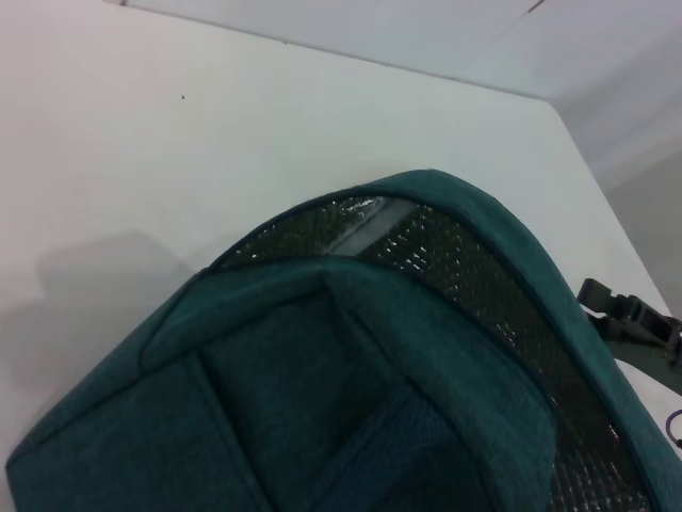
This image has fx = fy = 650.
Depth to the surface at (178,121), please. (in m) About 0.407 m
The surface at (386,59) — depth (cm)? About 61.2 cm
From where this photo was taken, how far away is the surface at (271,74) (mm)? About 496 mm
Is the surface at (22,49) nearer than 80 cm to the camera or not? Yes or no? Yes
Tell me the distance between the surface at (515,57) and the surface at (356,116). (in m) About 0.262 m
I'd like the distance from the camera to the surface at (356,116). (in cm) About 55.1 cm
